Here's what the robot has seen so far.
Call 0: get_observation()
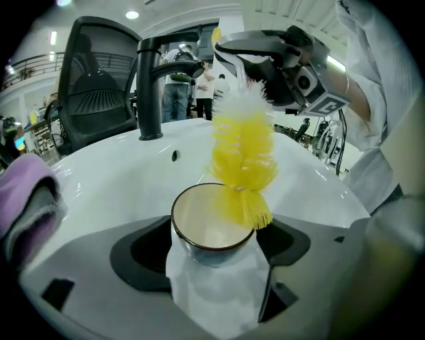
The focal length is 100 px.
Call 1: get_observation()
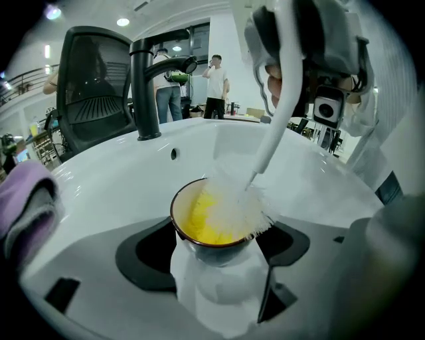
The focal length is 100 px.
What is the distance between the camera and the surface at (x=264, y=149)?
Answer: Estimated at 6.8 centimeters.
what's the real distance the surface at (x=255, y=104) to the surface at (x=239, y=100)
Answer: The distance is about 54.0 centimeters.
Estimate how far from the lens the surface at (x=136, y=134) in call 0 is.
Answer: The depth is 16.9 centimeters.
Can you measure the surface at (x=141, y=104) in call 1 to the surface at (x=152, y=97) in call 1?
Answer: They're about 2.2 centimeters apart.
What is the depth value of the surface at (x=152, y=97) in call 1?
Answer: The surface at (x=152, y=97) in call 1 sits about 13.3 centimeters away.
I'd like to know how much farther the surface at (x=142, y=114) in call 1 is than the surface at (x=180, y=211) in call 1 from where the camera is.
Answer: The surface at (x=142, y=114) in call 1 is 4.2 centimeters farther back.
